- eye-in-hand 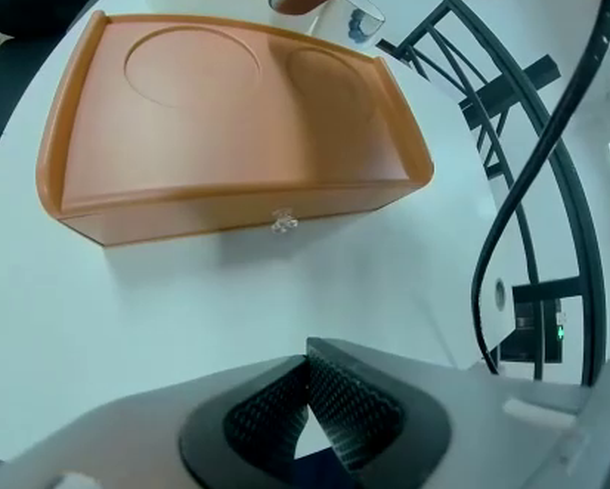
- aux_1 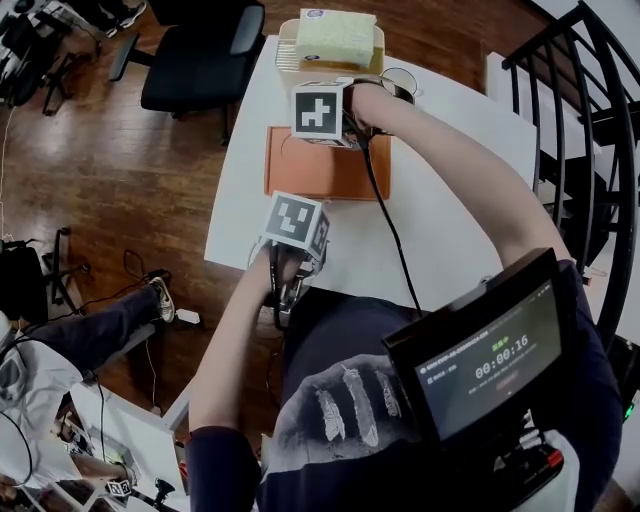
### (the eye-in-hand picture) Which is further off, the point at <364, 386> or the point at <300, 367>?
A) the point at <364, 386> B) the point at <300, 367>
B

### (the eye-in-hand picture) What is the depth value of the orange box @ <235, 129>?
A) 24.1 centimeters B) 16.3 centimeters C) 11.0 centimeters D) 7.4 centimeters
C

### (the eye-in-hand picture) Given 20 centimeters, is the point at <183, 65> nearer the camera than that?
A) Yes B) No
A

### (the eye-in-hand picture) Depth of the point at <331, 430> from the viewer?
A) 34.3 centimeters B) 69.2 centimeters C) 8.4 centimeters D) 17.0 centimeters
C

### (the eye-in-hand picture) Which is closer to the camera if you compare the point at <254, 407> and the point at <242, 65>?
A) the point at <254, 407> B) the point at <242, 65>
A

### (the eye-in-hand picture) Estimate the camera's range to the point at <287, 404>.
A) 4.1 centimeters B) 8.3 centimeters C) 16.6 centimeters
B

